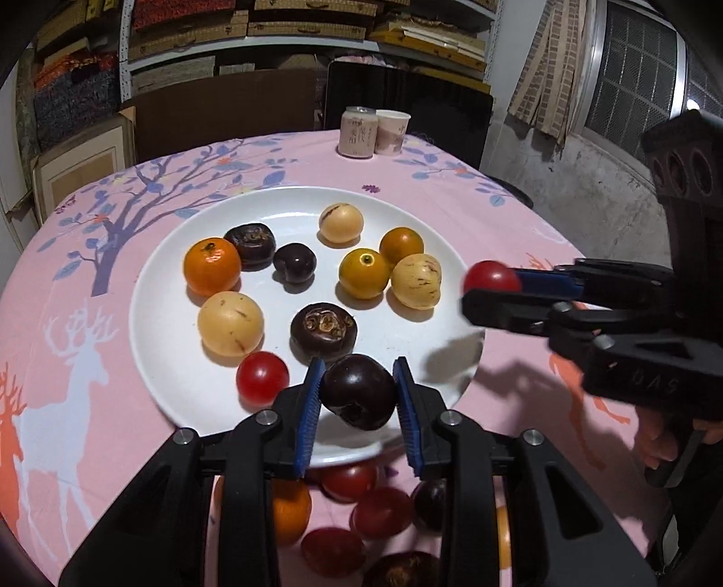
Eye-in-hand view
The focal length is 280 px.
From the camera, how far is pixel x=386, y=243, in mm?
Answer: About 223 millimetres from the camera.
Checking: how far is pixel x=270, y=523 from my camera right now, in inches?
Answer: It's 1.8 inches away.
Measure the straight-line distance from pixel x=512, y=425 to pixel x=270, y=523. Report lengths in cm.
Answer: About 18.0 centimetres, straight-line.
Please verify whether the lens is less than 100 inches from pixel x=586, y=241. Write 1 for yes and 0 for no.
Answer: 1
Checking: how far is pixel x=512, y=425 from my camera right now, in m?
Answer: I'd estimate 0.161 metres.
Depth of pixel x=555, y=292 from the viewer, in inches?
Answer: 4.8 inches or so.
